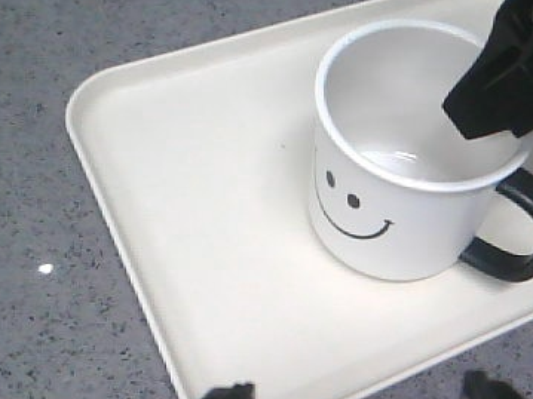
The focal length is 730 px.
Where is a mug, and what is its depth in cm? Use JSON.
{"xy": [404, 190], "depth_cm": 28.0}
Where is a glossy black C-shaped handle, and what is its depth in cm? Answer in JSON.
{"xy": [523, 189], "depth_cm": 29.9}
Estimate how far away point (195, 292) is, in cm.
34.0
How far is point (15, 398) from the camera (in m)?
0.308
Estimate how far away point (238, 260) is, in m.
0.352
